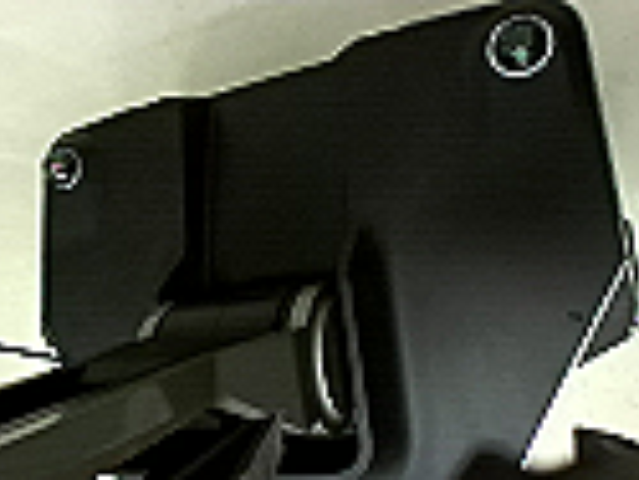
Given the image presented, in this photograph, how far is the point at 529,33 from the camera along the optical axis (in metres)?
0.379

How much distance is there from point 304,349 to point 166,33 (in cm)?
77.0

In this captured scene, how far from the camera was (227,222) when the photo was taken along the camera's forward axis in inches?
20.87

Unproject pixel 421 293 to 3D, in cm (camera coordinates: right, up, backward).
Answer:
(8.8, -4.6, -39.3)

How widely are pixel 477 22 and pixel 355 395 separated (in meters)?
0.340

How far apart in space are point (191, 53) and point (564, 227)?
73.8cm

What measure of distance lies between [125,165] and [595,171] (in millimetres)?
495

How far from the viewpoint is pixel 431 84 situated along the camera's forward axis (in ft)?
1.355

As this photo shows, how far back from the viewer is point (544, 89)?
0.379m

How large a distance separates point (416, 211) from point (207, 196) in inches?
10.06

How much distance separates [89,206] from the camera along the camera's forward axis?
1.894 feet

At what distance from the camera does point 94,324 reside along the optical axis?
1.836ft

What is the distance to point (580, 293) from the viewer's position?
357 millimetres

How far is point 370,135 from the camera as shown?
427mm

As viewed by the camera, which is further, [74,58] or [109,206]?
[74,58]

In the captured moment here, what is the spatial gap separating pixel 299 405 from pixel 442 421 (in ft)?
0.425

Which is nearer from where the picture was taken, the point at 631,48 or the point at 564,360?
the point at 564,360

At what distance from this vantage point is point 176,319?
0.398m

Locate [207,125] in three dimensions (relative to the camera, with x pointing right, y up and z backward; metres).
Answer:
(-0.132, 0.137, -0.561)

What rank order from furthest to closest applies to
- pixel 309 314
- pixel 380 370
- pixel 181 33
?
pixel 181 33 → pixel 380 370 → pixel 309 314

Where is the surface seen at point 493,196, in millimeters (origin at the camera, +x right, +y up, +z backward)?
(150, 37, -387)

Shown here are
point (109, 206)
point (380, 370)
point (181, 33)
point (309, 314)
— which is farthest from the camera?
point (181, 33)
